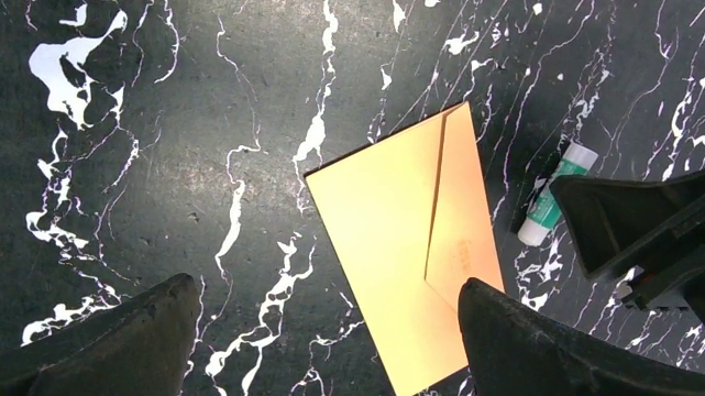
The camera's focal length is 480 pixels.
What's the forward offset of the envelope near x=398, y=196 from the fingertips along the tool axis (inches)? Tell me briefly.
Around 5.0 inches to go.
gripper to the glue stick: go left or go right? Answer in a sentence.
For the glue stick, it's right.
What distance is the white cap near x=535, y=232 from the robot's fingertips (inches)? Answer in a sentence.
It's 9.4 inches.
What is the depth value of the glue stick (inches)? Tell me briefly.
About 12.6 inches.
how far is the envelope off the gripper centerline, left or right (inches)? Tell me briefly.
Estimate: 1.7 inches to the right.
